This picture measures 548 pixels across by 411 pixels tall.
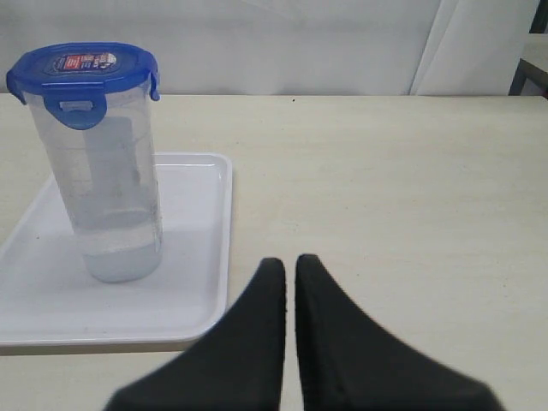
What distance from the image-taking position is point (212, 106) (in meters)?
0.683

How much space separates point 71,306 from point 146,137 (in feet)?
0.501

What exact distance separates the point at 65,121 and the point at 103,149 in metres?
0.030

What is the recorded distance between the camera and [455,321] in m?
0.349

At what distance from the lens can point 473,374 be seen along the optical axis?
31.0cm

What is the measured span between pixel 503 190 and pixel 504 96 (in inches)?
13.40

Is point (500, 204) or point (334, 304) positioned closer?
point (334, 304)

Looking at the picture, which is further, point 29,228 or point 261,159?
point 261,159

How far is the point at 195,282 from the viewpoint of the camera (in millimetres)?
368

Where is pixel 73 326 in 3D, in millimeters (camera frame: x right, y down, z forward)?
(-153, 105, 326)

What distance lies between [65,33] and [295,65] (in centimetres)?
36.0

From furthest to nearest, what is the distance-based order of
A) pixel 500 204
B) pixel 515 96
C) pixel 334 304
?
pixel 515 96 → pixel 500 204 → pixel 334 304

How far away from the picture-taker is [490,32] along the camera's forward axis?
0.684m

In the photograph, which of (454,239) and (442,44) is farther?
(442,44)

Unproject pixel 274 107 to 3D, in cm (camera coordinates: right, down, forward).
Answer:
(0.2, -13.5, 69.3)

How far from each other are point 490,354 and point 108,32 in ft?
2.122

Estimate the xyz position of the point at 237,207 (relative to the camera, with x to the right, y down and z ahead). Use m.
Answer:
(-0.039, 0.020, 0.462)

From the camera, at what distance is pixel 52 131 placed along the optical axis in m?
0.273

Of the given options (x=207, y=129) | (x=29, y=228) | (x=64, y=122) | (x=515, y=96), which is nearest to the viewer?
(x=64, y=122)

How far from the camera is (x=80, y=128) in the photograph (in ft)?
0.892

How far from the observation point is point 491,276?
15.53 inches

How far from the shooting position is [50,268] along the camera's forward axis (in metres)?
0.374

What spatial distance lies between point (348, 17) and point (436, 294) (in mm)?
461
